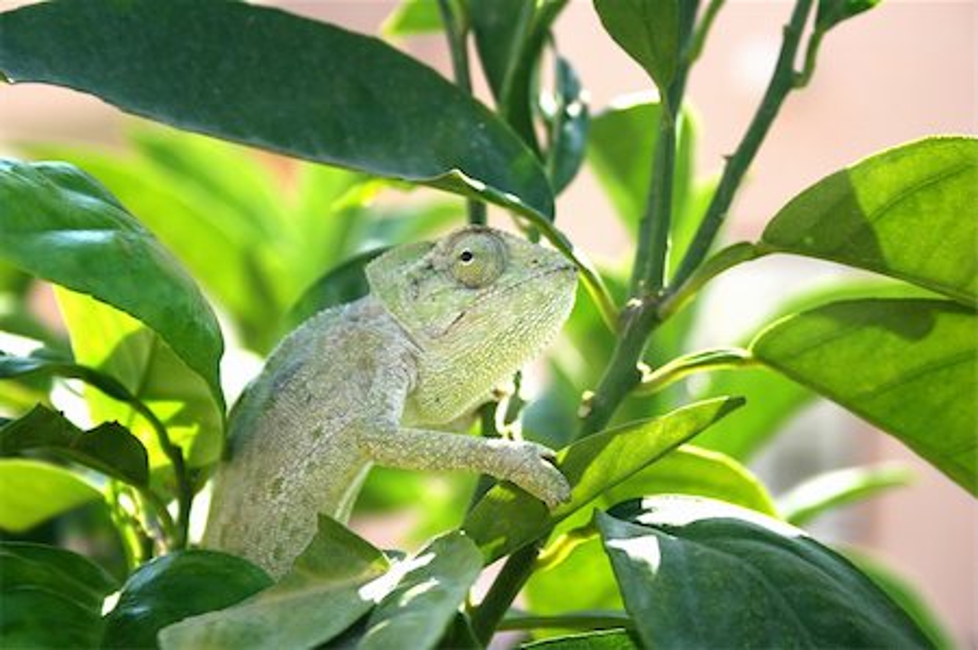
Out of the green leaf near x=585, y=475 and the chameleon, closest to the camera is the green leaf.
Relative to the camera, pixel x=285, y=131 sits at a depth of 15.5 in.
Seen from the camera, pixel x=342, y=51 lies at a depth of 16.1 in.
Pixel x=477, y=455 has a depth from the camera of 14.9 in.
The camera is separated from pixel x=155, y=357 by 15.7 in.
